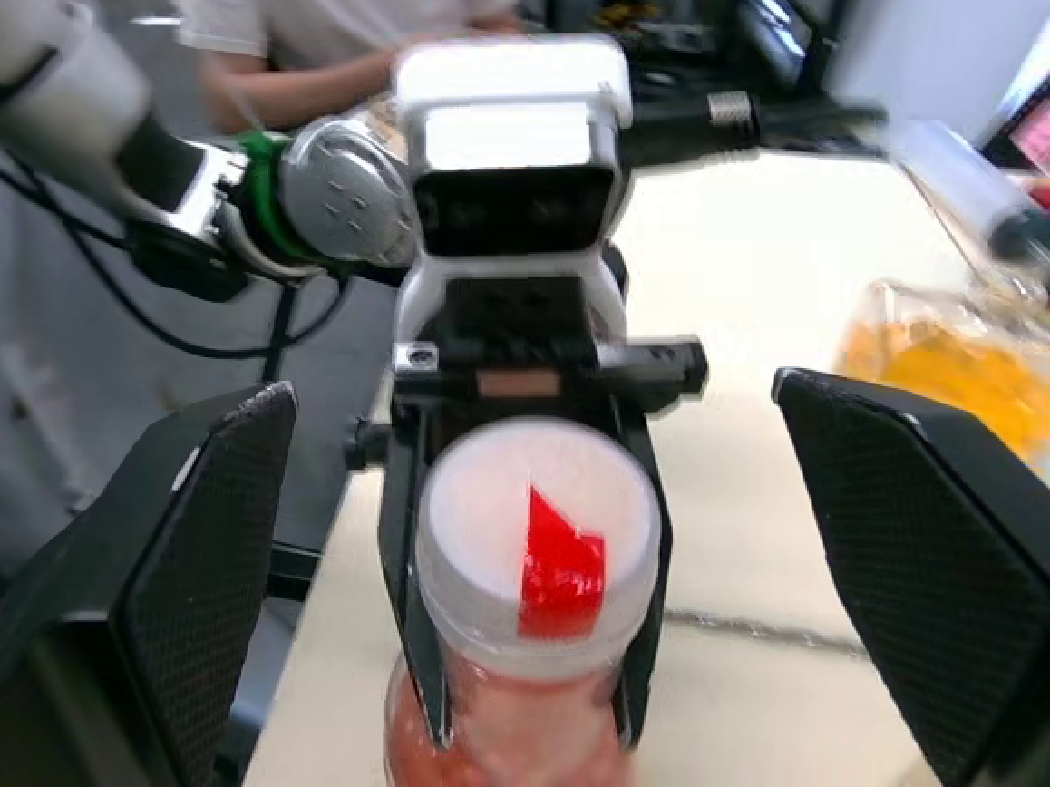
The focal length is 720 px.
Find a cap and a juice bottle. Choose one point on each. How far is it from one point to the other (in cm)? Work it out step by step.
Cap: at (539, 510), depth ≈ 10.1 cm
Juice bottle: at (535, 546), depth ≈ 9.9 cm
Offset in the image plane ≈ 0.5 cm
Depth offset = 10.1 - 9.9 = 0.2 cm
Distance = √(offset in the image plane² + depth offset²) = √(0.5² + 0.2²) = 0.5 cm
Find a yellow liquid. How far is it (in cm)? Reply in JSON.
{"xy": [980, 378], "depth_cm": 32.5}
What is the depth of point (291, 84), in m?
0.930
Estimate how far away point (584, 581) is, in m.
0.096
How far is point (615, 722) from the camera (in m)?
0.138
